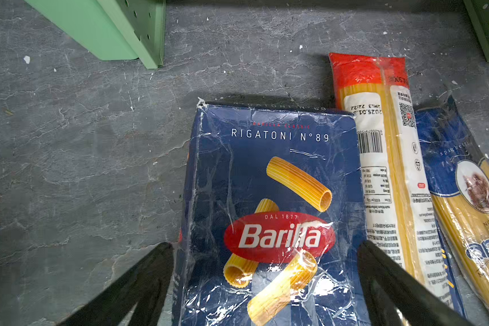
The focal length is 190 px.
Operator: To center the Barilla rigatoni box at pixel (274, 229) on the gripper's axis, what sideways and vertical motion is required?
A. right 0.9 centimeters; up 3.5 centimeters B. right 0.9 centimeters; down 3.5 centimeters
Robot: B. right 0.9 centimeters; down 3.5 centimeters
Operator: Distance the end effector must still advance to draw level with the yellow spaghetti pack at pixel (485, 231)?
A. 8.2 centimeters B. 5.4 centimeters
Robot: A. 8.2 centimeters
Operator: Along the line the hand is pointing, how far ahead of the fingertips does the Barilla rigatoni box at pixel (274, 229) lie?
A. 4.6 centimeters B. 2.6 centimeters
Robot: A. 4.6 centimeters
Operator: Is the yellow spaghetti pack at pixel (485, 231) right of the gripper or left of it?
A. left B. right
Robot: B. right
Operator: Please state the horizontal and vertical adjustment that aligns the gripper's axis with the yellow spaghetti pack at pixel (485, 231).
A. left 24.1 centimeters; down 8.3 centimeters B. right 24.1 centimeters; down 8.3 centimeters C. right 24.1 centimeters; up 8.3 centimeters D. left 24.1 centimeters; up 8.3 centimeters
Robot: B. right 24.1 centimeters; down 8.3 centimeters
